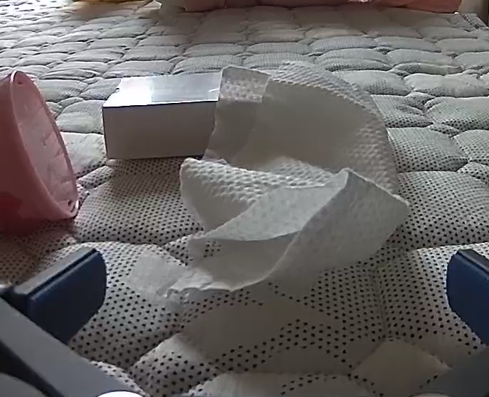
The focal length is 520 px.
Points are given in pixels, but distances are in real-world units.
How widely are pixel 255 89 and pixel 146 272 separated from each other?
130 millimetres

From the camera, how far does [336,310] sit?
0.593 feet

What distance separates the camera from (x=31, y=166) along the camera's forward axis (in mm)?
218

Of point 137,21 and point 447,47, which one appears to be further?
point 137,21

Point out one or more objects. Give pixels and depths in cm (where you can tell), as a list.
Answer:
- white tissue (296, 169)
- silver-white box (161, 116): 29.3 cm

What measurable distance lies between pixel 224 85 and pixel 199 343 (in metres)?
0.163

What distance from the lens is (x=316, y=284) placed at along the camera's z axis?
191 millimetres

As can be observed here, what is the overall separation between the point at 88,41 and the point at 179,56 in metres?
0.205

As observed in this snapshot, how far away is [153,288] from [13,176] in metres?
0.081

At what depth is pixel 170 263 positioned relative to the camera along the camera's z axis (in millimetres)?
213

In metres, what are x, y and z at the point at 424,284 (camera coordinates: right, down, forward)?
(0.066, 0.033, 0.189)

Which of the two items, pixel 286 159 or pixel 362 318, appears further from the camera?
pixel 286 159

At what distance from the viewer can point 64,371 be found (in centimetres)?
6.6

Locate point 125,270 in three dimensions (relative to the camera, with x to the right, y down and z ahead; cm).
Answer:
(-4.7, 2.9, 20.5)

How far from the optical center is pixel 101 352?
6.80 inches

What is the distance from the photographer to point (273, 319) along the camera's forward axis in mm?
179

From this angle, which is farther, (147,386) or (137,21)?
(137,21)

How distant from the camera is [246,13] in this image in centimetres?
77.6
